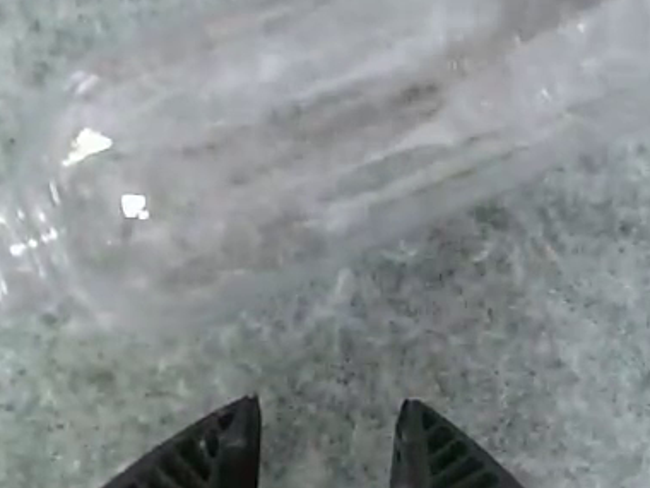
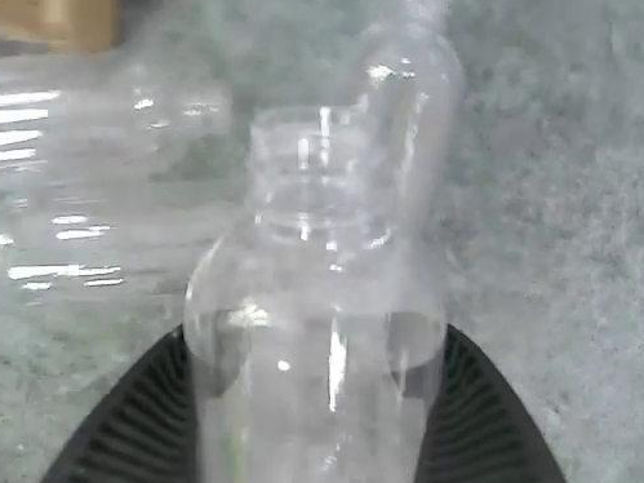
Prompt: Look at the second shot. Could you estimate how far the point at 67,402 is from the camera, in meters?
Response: 0.233

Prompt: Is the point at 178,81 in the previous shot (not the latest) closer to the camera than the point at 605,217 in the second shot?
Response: yes

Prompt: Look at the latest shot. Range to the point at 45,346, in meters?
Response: 0.229

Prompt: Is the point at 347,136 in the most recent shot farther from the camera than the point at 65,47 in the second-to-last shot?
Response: yes

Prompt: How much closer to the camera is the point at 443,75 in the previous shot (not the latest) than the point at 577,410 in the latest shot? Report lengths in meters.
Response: 0.111

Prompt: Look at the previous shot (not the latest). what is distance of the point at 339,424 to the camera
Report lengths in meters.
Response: 0.135

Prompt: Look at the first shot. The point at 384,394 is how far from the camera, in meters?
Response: 0.137

